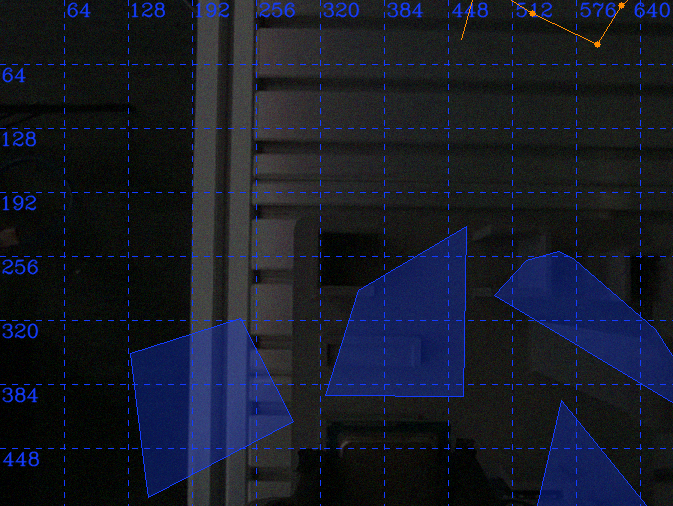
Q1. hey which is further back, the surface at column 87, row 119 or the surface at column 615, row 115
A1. The surface at column 87, row 119.

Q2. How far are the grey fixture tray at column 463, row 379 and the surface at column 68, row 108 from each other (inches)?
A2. 44.2 inches.

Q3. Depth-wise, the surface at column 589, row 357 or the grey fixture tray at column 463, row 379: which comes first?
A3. The surface at column 589, row 357.

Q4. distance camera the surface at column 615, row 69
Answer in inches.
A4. 12.5 inches.

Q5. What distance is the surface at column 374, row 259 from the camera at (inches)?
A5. 12.1 inches.

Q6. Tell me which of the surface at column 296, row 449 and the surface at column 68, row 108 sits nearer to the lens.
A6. The surface at column 296, row 449.

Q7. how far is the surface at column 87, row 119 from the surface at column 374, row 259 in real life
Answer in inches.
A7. 44.6 inches.

